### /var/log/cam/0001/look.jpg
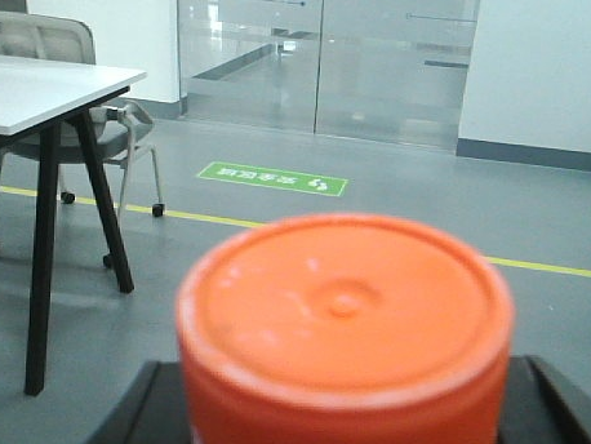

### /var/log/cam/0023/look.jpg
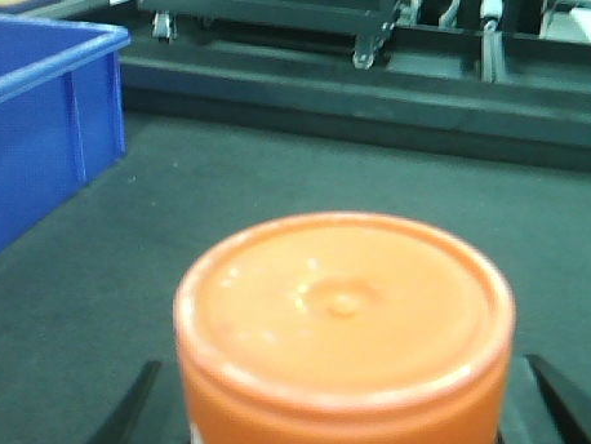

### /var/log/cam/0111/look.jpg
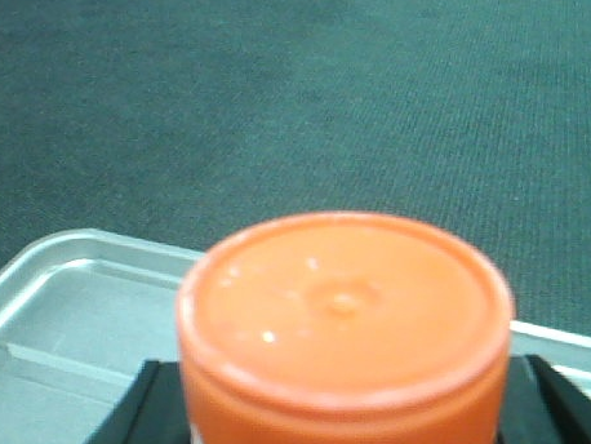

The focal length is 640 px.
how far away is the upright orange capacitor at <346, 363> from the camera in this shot I'd estimate 7.1 cm.
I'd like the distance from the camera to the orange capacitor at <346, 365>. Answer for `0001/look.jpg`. 7.2 cm from the camera.
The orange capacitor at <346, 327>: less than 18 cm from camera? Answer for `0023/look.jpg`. yes
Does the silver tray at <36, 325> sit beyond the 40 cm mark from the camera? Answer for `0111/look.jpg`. no
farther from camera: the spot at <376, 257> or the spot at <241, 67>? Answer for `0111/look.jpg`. The spot at <241, 67>, it's more distant.
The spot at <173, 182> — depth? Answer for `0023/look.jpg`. I'd say 84.3 cm.
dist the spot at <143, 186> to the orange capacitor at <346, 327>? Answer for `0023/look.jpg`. It's about 77.2 cm.
